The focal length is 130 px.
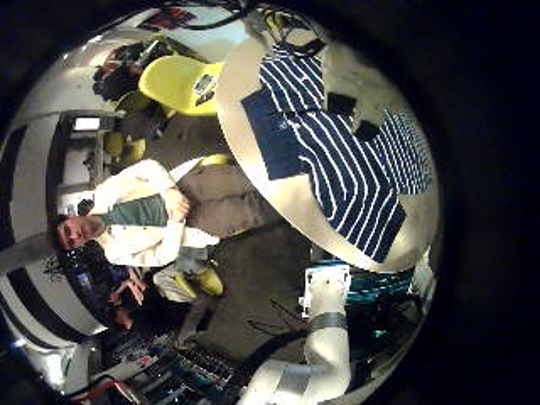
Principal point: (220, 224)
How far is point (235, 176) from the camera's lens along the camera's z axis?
58.7cm

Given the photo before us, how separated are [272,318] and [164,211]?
1512 millimetres

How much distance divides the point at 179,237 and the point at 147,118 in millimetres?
2667

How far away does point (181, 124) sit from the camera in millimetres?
1347

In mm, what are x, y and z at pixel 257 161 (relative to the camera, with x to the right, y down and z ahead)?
(85, -145, 262)

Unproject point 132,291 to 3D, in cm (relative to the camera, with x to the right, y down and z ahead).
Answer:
(-104.9, 80.0, 121.0)

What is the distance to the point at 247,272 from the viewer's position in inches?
48.77

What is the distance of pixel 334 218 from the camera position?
7.34 inches

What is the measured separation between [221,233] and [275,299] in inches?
39.77

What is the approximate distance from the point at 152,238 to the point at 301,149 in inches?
27.19

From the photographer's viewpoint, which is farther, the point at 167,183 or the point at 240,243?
the point at 240,243

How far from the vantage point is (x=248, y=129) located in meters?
0.253

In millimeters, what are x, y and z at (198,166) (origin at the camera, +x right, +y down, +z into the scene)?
(-122, -327, 662)

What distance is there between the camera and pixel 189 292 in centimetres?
110.0

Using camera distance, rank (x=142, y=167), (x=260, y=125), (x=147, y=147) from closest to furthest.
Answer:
(x=260, y=125)
(x=142, y=167)
(x=147, y=147)

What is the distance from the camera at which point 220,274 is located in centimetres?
144.3

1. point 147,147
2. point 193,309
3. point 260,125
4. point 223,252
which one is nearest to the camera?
point 260,125

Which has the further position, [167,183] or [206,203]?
[206,203]

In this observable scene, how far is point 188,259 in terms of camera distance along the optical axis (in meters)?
1.209

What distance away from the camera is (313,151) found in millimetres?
183

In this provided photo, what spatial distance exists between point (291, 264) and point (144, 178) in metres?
1.240

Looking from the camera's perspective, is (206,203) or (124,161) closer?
(206,203)

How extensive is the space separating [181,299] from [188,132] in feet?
6.094
